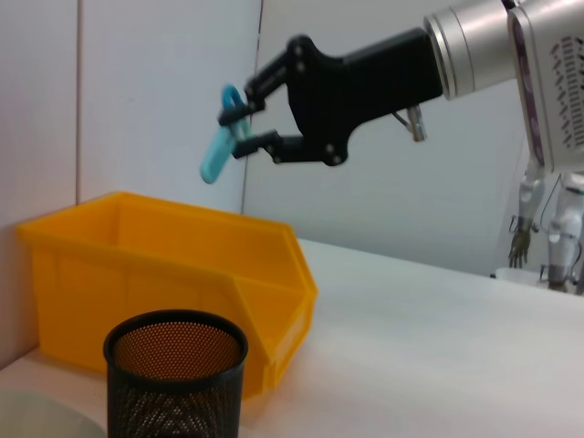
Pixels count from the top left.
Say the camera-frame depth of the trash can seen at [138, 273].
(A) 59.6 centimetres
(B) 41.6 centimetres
(B) 41.6 centimetres
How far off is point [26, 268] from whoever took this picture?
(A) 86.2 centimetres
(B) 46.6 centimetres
(B) 46.6 centimetres
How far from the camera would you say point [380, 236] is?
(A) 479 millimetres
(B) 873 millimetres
(B) 873 millimetres
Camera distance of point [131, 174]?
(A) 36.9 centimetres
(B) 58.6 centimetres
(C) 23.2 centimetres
(B) 58.6 centimetres
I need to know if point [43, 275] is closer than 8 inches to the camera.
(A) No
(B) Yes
(A) No
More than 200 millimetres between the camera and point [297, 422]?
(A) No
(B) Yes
(B) Yes
